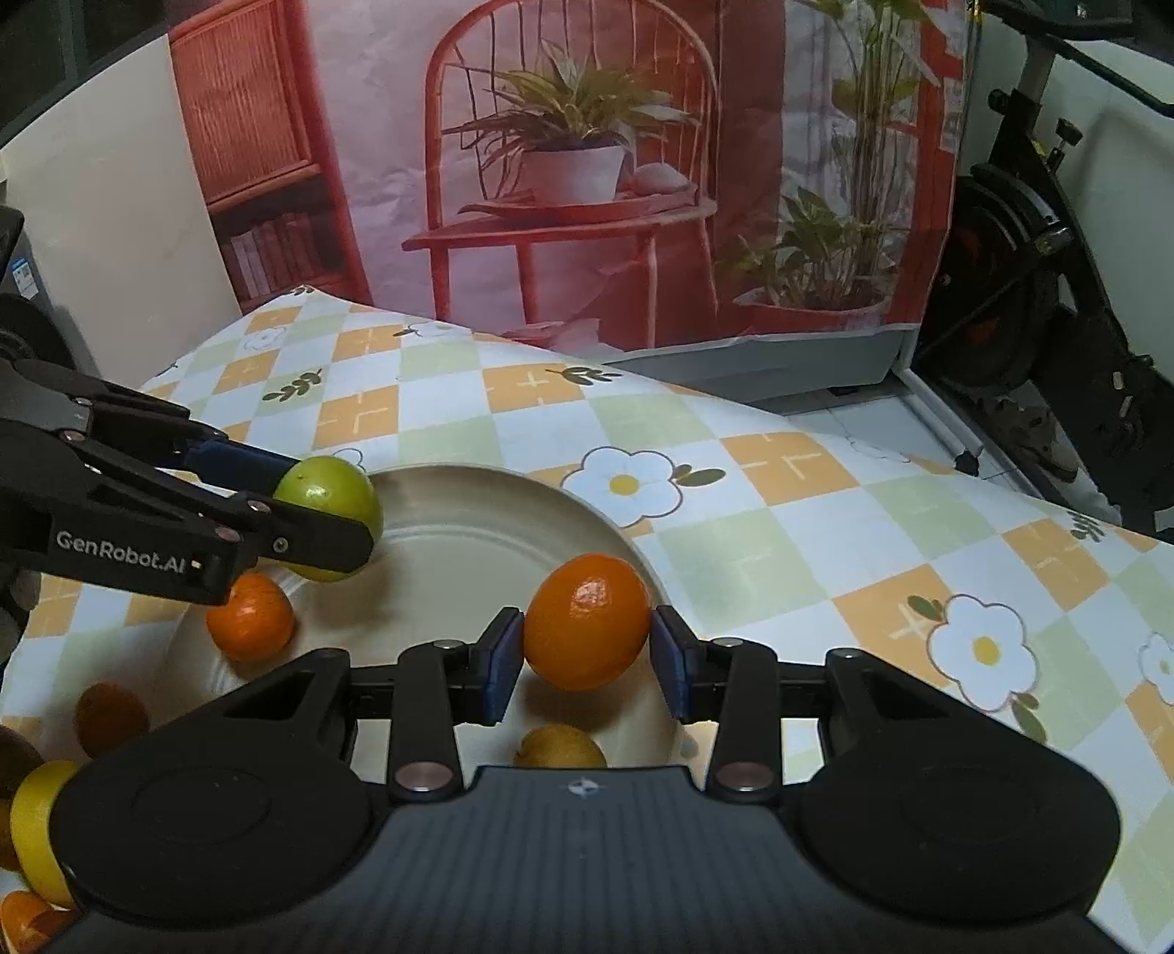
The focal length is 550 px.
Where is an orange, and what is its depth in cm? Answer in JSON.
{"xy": [588, 621], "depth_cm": 13.8}
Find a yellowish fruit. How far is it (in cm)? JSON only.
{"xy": [562, 745], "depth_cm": 14.1}
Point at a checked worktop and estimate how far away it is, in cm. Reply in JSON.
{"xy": [771, 514], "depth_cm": 23.8}
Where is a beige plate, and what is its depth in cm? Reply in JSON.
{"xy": [485, 507], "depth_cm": 22.6}
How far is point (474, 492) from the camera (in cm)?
22.8
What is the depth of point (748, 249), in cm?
80.3
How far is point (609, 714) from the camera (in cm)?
16.7
